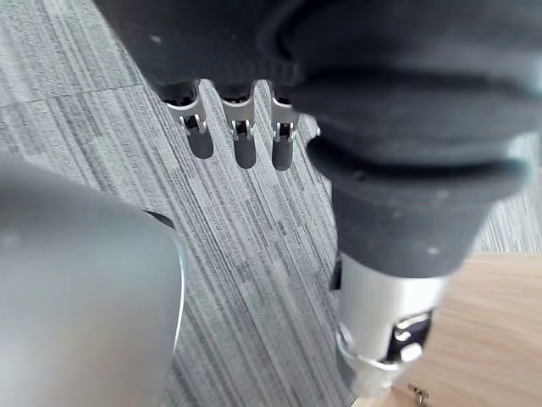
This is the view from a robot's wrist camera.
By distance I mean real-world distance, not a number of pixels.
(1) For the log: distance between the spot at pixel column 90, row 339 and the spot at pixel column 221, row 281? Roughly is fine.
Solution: 470 millimetres or so.
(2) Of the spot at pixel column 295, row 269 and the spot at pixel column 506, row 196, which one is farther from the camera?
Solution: The spot at pixel column 295, row 269, I'd say.
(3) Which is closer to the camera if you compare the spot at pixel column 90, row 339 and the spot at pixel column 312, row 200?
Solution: The spot at pixel column 90, row 339, it seems.
